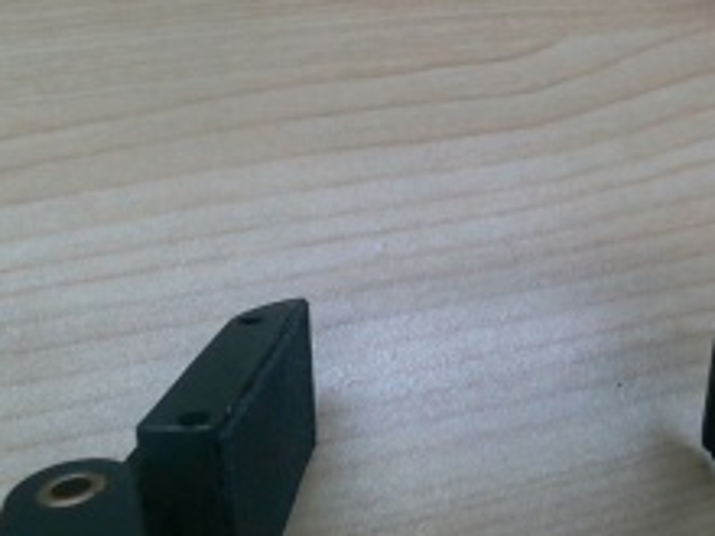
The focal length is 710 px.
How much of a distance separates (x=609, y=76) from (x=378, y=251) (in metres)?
0.063

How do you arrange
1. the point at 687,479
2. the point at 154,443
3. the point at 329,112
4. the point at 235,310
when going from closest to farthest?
1. the point at 154,443
2. the point at 687,479
3. the point at 235,310
4. the point at 329,112

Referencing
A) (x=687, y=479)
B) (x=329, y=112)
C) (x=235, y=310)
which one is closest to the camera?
(x=687, y=479)

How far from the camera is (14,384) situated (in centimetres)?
11.6

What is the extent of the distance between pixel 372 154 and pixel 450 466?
2.41 inches

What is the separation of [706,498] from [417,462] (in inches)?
1.72

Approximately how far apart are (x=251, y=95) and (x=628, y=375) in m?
0.090

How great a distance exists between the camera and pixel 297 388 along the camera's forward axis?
3.44 inches

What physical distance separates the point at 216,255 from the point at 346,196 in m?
0.025

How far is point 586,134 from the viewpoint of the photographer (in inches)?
5.32

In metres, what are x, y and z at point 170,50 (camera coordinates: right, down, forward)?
(-0.037, -0.044, 0.153)

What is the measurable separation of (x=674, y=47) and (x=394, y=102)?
6.1 cm

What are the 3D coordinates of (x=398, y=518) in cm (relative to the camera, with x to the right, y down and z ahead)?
(0.6, 3.6, 10.1)

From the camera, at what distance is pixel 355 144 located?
0.137 m

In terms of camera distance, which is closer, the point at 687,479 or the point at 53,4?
the point at 687,479

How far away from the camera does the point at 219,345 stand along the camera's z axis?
0.082 meters

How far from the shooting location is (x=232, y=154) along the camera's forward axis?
138 millimetres

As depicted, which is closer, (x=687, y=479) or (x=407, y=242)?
(x=687, y=479)

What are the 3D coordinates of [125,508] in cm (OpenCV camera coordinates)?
(-2.0, 2.1, 6.3)

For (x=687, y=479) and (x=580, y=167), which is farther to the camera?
(x=580, y=167)

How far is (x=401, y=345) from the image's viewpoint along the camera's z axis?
115mm

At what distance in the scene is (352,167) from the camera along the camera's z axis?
0.441 ft

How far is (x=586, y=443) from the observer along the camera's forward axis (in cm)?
10.4
